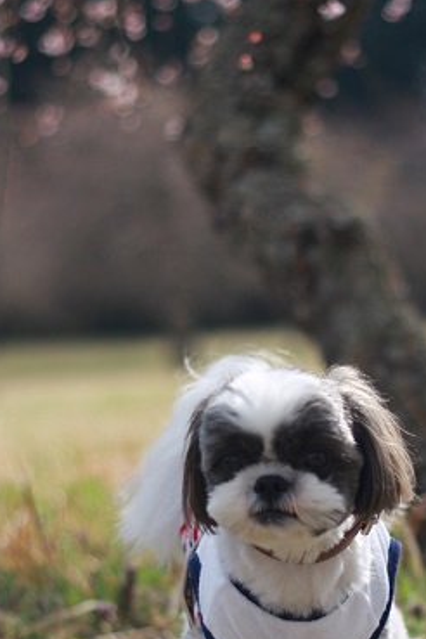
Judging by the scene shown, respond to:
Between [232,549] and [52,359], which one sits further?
[52,359]

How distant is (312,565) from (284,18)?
3030 mm

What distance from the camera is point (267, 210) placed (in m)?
4.93

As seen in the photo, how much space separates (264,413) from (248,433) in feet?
0.19

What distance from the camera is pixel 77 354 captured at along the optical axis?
29.9 metres

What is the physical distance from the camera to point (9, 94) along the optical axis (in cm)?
410

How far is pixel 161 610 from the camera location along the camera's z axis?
4245 mm

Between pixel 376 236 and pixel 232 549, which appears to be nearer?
pixel 232 549

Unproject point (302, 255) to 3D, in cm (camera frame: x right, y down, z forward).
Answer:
(37, -27, 488)

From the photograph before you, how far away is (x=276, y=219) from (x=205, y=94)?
0.69 meters

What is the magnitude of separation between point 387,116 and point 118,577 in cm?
3448

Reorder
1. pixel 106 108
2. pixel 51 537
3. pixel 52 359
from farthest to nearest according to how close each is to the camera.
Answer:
pixel 52 359, pixel 106 108, pixel 51 537

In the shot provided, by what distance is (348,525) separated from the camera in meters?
2.63

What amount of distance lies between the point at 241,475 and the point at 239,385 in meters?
0.22

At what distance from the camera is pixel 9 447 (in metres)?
8.00

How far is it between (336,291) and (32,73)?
32.1 metres

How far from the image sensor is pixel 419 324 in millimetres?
4870

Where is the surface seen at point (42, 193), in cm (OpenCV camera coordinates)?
(-386, -285, 2724)

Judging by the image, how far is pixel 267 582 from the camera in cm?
261

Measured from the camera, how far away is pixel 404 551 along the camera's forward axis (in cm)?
442

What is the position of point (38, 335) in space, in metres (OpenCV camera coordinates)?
(-5.18, 0.48, 35.43)

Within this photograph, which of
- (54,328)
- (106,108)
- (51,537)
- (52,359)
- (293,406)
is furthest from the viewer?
(54,328)

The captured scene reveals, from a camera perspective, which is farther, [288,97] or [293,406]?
[288,97]
